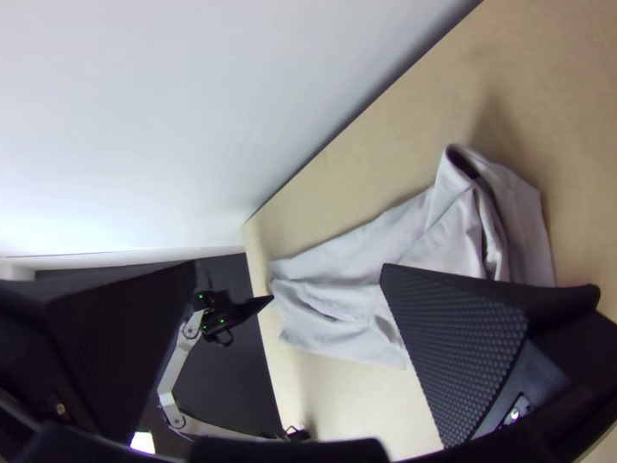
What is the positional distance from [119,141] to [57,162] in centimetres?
13.3

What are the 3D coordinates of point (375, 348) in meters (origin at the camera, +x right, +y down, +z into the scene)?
(0.096, 0.167, 0.387)

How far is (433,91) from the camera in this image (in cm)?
24.7

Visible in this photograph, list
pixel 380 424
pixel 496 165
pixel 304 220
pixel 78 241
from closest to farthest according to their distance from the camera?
pixel 496 165
pixel 380 424
pixel 304 220
pixel 78 241

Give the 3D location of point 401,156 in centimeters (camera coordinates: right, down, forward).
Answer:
(10.3, -8.0, 30.6)

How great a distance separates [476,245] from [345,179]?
8.98 inches

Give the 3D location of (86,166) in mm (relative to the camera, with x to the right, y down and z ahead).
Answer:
(-359, -95, 371)

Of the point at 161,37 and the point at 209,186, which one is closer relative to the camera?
the point at 161,37

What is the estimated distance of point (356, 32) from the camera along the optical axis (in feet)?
0.808

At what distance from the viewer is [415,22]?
23.7 centimetres

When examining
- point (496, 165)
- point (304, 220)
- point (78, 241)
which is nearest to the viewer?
point (496, 165)

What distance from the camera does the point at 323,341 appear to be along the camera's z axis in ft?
1.720

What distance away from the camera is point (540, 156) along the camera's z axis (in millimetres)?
166

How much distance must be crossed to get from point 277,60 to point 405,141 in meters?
0.163

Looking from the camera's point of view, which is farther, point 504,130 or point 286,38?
point 286,38

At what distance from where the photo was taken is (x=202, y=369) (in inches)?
66.70

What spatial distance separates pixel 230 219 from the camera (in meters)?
0.857

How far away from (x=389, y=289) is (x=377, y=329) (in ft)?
0.997

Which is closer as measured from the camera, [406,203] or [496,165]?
[496,165]

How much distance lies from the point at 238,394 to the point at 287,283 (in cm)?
150.6

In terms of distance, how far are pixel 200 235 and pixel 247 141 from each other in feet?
2.094

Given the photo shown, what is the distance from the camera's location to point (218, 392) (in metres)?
1.671

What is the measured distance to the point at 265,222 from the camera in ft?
2.444
